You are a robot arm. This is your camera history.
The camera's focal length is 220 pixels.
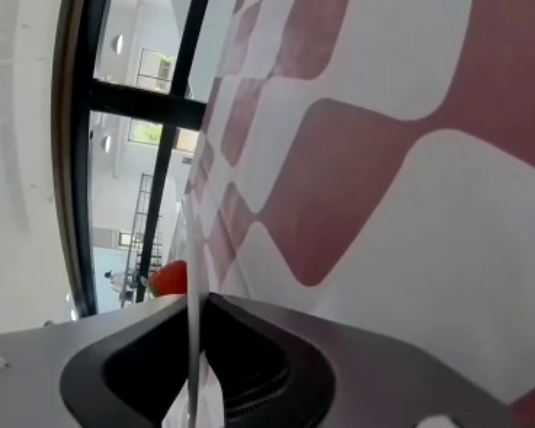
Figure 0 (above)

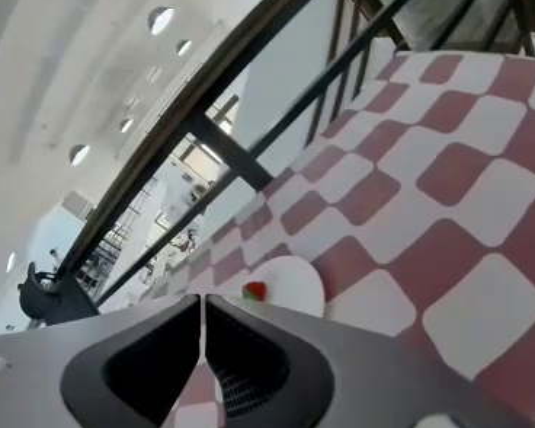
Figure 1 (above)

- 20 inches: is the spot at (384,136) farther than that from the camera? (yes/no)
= no
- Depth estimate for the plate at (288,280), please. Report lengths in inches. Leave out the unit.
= 12.5
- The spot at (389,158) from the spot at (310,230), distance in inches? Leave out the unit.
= 6.2
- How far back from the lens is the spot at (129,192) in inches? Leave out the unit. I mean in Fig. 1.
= 20.2
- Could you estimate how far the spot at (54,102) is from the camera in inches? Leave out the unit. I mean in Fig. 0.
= 9.4
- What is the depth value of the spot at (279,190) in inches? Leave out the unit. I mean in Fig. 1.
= 18.4
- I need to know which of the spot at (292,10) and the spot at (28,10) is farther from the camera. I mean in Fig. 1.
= spot at (28,10)
